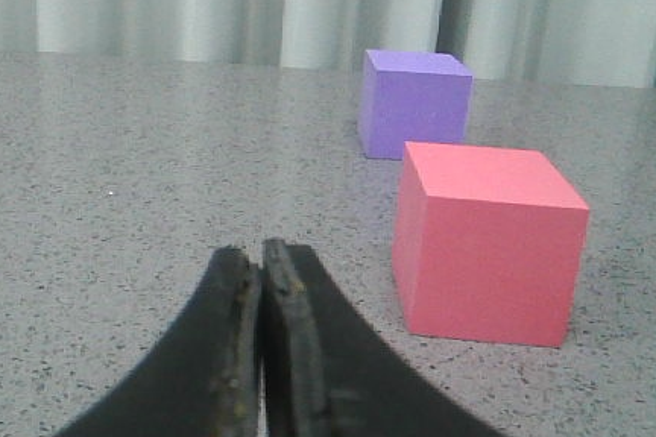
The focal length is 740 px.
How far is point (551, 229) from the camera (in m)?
0.280
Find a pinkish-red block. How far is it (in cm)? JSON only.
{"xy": [489, 232], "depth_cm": 28.2}
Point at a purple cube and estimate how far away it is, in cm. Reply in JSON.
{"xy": [415, 91], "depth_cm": 47.2}
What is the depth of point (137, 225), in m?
0.376
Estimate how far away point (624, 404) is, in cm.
26.6
